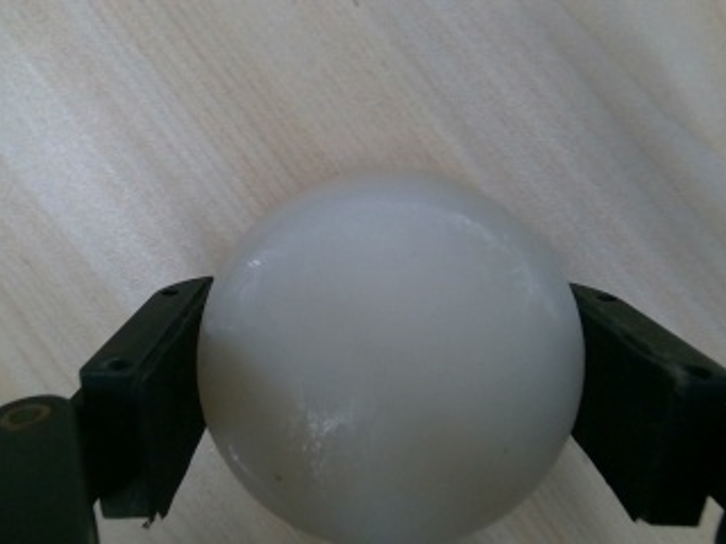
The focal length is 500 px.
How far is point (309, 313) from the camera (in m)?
0.075
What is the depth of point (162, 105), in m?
0.106
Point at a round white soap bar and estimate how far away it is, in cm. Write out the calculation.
Location: (389, 359)
Opposite edges: (200, 358), (581, 358)
Size in the image = 581 - 200 = 381 px
Physical size ~ 6.0 cm
Distance = focal length * physical size / size in the image = 500 * 6.0 / 381 = 7.9 cm
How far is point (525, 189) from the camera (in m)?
0.108
